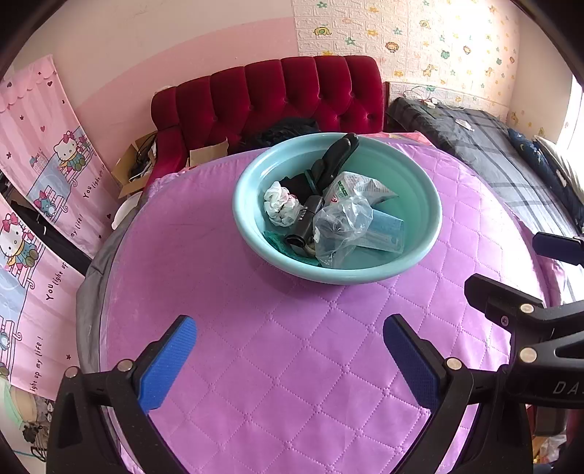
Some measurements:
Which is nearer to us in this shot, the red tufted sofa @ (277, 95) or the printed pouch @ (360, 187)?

The printed pouch, it seems.

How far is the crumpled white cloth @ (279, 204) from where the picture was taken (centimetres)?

About 31.7 centimetres.

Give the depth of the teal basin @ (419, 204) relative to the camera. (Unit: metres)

Roughly 0.265 metres.

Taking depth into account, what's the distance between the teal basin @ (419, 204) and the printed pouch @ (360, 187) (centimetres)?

Somewhere around 8.8 centimetres.

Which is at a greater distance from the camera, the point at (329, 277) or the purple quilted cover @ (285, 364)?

The more distant is the purple quilted cover @ (285, 364).

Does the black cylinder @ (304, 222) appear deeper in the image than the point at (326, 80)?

no

